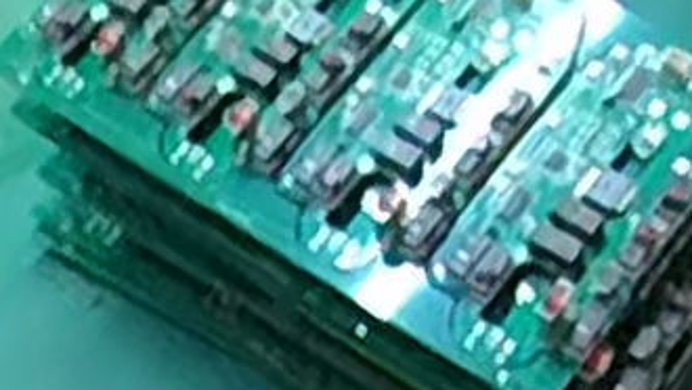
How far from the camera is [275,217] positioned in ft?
1.411

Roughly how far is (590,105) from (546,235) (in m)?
0.042

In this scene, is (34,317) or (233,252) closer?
(233,252)

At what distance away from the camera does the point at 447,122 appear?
434 mm

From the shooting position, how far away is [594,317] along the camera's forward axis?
1.308ft

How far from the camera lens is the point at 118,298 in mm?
502

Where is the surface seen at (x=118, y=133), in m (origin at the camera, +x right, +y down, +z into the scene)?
(-0.063, -0.017, 0.448)

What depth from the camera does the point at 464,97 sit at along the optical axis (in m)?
0.436

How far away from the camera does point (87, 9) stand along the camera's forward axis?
1.524 feet

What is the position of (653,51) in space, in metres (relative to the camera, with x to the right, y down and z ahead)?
(0.080, -0.038, 0.438)

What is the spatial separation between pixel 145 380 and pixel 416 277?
115 millimetres

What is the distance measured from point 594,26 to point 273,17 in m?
0.088

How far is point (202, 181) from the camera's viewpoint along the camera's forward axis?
43.7cm

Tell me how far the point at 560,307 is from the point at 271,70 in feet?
0.350

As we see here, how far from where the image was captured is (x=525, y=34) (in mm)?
448

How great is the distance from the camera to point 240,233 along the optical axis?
0.432 meters

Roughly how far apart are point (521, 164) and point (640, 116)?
34mm

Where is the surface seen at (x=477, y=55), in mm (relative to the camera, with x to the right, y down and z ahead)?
(35, -38, 446)

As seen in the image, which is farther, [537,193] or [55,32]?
[55,32]
